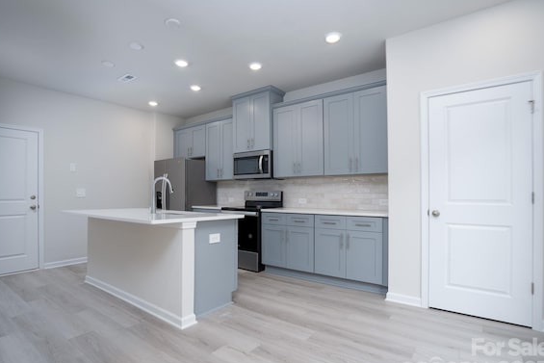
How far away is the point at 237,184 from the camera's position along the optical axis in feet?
17.1

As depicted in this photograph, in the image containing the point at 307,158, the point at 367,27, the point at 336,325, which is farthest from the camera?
the point at 307,158

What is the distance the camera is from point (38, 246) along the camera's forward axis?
13.3ft

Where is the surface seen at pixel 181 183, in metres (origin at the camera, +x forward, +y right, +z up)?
(4.96, -1.59, -0.04)

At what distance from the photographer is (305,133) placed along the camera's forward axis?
13.2ft

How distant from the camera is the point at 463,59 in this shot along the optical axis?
2657 mm

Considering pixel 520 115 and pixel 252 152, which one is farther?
pixel 252 152

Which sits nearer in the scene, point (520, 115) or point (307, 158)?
point (520, 115)

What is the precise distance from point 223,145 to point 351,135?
7.45 feet

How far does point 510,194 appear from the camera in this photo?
2.45 metres

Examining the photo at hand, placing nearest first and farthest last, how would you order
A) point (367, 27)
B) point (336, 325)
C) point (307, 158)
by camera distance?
point (336, 325)
point (367, 27)
point (307, 158)

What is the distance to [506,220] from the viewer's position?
2457mm

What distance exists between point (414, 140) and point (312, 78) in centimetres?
177

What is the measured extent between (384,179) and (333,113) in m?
1.08

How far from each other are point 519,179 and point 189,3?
3092 millimetres

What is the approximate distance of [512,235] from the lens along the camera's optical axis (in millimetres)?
2427

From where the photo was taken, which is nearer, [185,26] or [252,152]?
[185,26]

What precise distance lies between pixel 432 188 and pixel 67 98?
524cm

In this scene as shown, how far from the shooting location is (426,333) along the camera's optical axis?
2253 millimetres

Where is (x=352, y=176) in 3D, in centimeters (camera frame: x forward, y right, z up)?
(396, 110, 6)

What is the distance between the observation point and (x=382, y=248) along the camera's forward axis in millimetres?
3120

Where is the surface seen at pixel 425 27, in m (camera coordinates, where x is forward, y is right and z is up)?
(2.83, 1.46, 1.47)

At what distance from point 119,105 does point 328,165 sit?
12.8 feet
